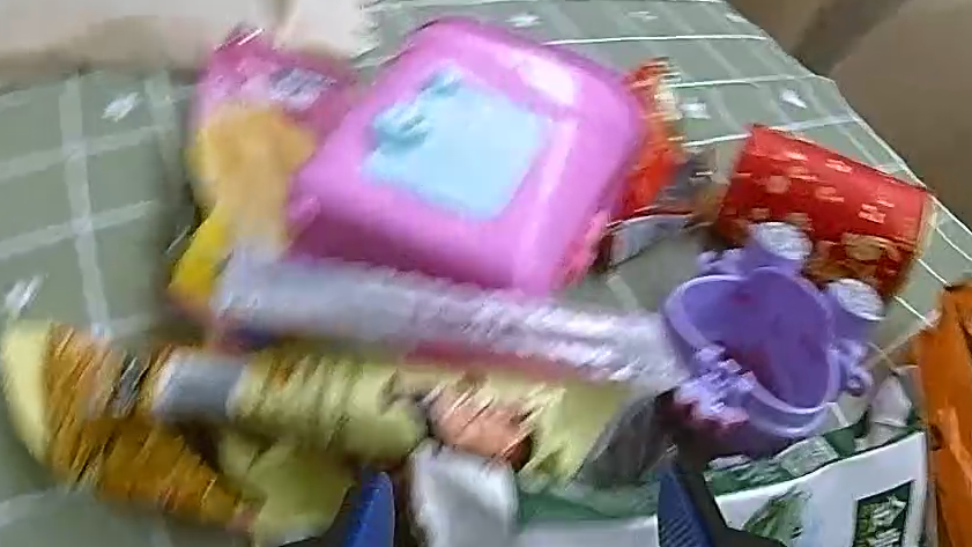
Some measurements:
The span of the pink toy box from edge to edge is 8 cm.
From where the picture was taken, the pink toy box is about 17 cm away.
